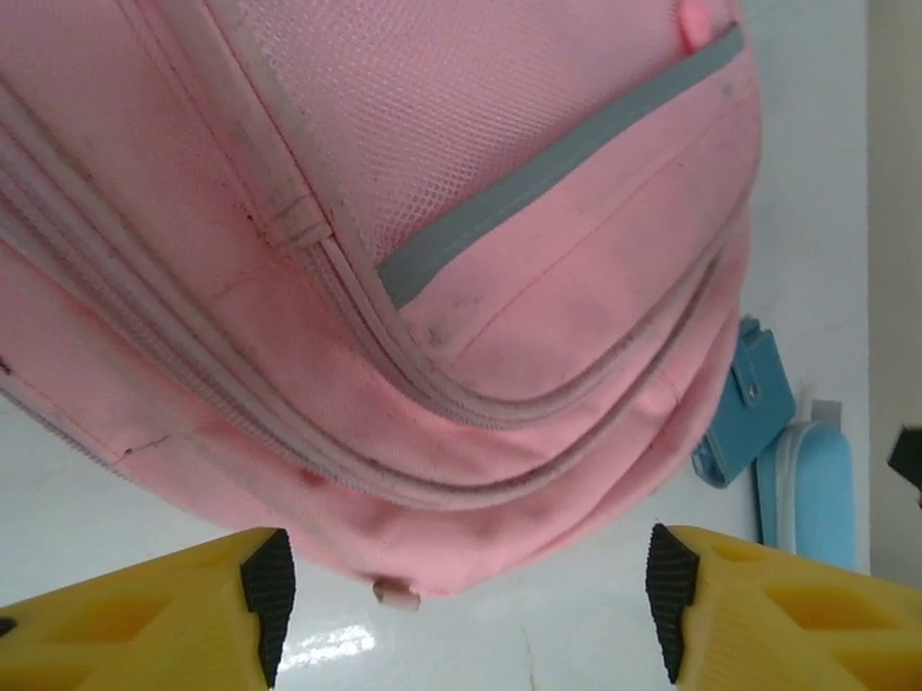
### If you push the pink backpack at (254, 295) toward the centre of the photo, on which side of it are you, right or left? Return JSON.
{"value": "left"}

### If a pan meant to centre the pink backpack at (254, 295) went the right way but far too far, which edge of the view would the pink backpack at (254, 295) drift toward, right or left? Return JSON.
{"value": "right"}

